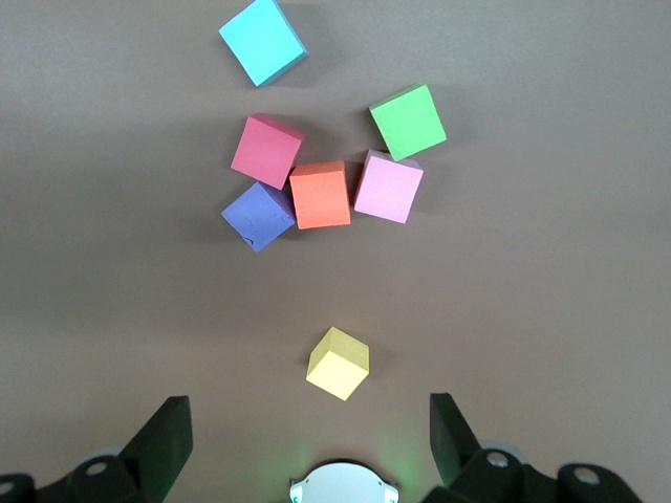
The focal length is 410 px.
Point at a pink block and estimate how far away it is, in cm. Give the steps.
Location: (268, 146)
Edge pixels: (241, 139), (294, 161)
Apparent size = sqrt((294 - 241)^2 + (161 - 139)^2) = 57 px
Actual size: about 6.0 cm
Depth = focal length * actual size / apparent size = 410 * 6.0 / 57 = 43.2 cm
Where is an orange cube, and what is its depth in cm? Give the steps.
Location: (318, 183)
Edge pixels: (294, 198), (346, 192)
Apparent size = sqrt((346 - 294)^2 + (198 - 192)^2) = 52 px
Actual size: about 5.7 cm
Depth = focal length * actual size / apparent size = 410 * 5.7 / 52 = 44.9 cm
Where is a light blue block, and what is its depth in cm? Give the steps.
Location: (259, 36)
Edge pixels: (238, 58), (289, 23)
Apparent size = sqrt((289 - 238)^2 + (58 - 23)^2) = 62 px
Actual size: about 6.0 cm
Depth = focal length * actual size / apparent size = 410 * 6.0 / 62 = 39.7 cm
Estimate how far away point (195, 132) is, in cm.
48.4
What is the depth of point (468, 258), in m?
0.527
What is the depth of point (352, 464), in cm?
67.7
